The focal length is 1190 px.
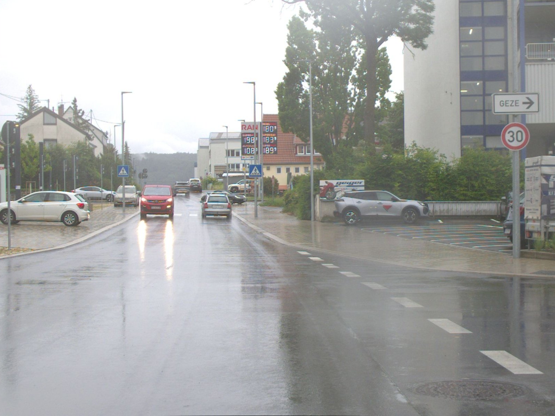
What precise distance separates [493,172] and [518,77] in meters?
10.3

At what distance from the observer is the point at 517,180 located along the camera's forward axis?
189 ft

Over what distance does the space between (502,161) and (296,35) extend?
18.2m

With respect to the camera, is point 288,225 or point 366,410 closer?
point 366,410

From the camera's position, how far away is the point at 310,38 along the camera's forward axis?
70369mm

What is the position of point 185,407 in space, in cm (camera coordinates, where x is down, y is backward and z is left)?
(138, -829, 64)

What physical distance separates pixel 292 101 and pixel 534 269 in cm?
4915

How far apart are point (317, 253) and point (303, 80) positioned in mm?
40969

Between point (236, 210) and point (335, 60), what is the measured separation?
1076 cm

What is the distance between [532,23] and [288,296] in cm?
2121

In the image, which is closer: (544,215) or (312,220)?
(544,215)

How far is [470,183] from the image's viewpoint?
58010 millimetres

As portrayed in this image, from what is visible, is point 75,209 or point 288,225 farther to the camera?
point 288,225

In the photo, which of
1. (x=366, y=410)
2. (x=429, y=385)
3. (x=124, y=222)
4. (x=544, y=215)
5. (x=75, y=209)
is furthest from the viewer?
(x=124, y=222)

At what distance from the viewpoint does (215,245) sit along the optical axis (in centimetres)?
6782

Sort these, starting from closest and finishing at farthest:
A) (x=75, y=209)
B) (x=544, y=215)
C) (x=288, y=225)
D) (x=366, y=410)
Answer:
(x=366, y=410) → (x=544, y=215) → (x=75, y=209) → (x=288, y=225)

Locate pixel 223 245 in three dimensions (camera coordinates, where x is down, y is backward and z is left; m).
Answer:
(2.13, -67.71, 3.10)

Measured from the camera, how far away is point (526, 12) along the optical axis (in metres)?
65.3

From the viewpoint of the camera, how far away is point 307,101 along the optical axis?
7189 cm

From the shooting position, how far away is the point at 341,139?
7158 cm

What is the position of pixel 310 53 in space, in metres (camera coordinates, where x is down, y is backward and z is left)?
(-9.37, -72.63, -2.00)

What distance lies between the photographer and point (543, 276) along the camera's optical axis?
71.9 ft

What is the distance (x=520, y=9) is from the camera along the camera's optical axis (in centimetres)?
6584
